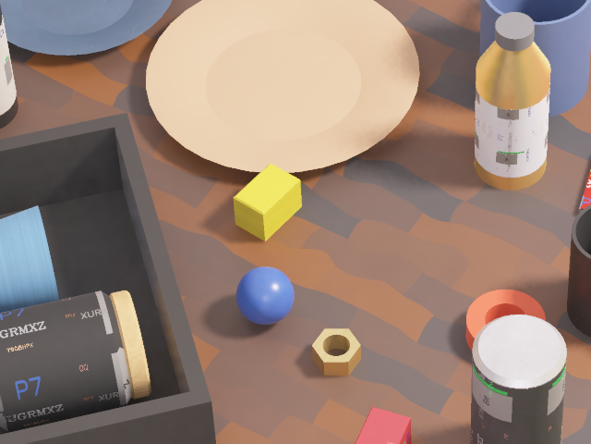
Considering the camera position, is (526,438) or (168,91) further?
(168,91)

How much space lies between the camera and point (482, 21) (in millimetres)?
2007

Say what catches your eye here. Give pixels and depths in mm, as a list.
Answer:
- ball [265, 295]: 1873 mm
- can [517, 382]: 1705 mm

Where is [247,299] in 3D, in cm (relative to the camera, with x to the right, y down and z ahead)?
(-3.6, 5.9, 187.7)

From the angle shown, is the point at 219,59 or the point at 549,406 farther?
the point at 219,59

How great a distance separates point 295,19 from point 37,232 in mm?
370

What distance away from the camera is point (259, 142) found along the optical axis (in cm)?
202.5

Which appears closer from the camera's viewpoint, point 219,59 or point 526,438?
point 526,438

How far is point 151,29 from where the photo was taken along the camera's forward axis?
2130 millimetres

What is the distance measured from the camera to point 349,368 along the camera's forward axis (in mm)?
1863

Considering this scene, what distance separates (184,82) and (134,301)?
234 mm

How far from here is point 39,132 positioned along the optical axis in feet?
6.391

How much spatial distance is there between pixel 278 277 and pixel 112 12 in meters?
0.371

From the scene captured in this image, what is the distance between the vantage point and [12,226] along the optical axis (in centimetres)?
187.2

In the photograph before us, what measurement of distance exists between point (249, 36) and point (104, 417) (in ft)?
1.554

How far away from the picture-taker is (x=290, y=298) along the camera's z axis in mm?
1884

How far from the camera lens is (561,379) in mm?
1726

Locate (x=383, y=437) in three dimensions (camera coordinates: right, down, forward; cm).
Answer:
(6.2, 15.2, 173.9)
